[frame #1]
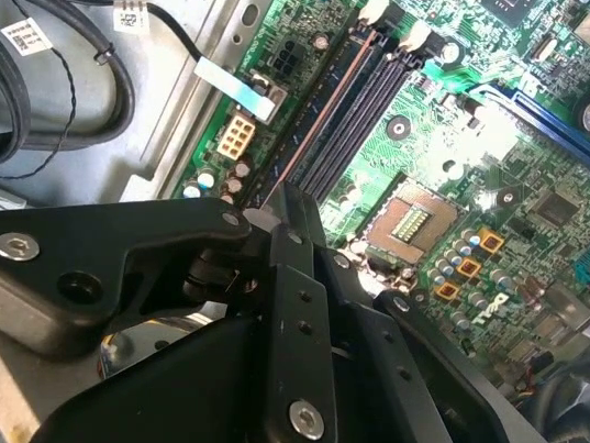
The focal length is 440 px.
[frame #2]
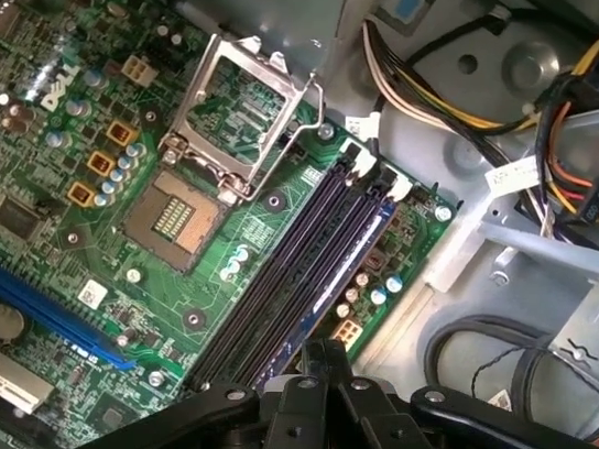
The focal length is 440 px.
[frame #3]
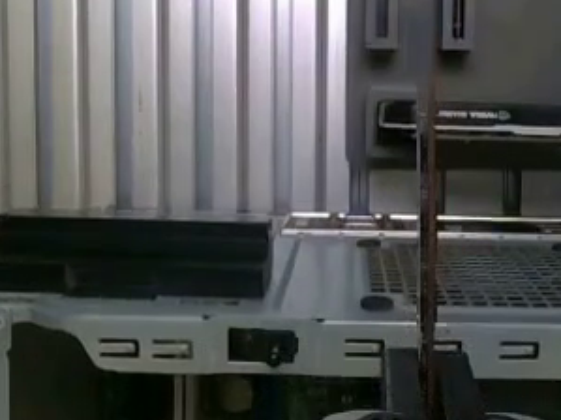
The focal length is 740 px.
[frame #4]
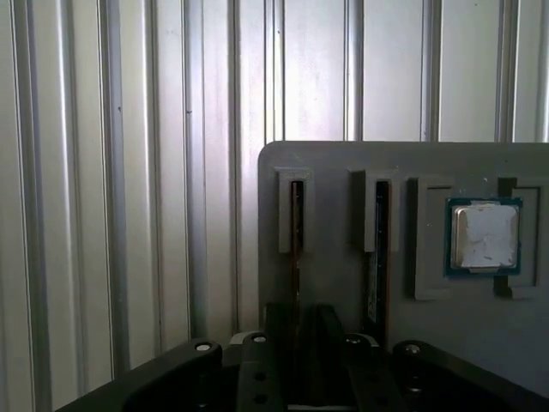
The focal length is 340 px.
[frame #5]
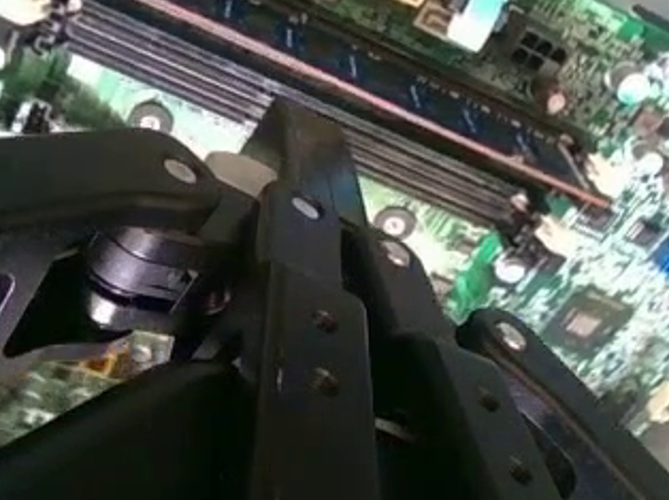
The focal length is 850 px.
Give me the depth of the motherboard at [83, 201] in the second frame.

21.5 cm

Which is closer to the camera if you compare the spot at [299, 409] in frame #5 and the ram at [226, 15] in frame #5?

The spot at [299, 409] in frame #5

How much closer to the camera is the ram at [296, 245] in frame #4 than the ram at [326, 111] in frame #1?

2.6 cm

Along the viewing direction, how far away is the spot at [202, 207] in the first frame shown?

10.8 cm

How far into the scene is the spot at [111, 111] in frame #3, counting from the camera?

37.8 cm

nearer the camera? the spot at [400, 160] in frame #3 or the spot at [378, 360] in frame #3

The spot at [378, 360] in frame #3

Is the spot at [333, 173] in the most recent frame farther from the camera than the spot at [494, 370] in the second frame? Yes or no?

No

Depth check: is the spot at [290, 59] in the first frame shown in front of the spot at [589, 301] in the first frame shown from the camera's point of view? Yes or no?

Yes

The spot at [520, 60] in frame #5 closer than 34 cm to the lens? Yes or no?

Yes

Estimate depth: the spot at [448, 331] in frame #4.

16.9 cm

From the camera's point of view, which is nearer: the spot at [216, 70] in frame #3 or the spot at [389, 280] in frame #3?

The spot at [389, 280] in frame #3

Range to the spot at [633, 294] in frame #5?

26.5 cm

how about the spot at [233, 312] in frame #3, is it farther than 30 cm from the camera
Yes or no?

No

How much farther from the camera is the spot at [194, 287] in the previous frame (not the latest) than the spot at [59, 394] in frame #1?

11.1 cm

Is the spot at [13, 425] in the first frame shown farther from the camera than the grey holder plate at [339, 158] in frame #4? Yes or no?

No

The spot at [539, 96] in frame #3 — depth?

35.1 cm

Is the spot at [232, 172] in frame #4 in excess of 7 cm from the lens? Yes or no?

Yes

